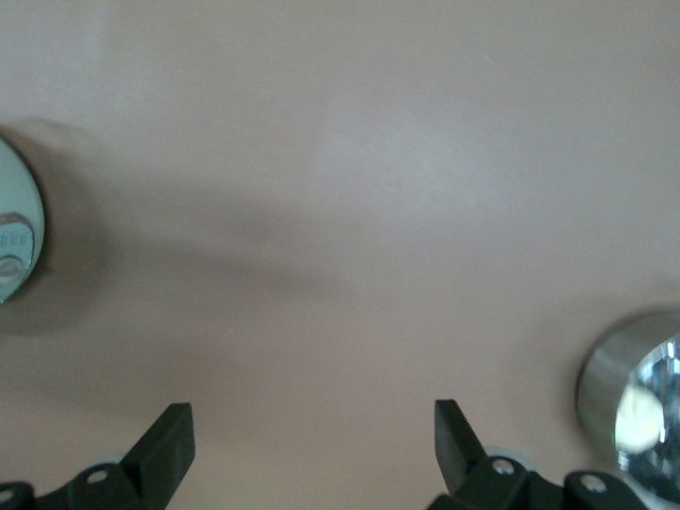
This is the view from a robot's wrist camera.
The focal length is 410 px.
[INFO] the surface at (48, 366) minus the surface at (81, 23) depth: 84 mm
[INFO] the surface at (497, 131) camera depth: 484 mm
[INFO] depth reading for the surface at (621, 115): 477 mm
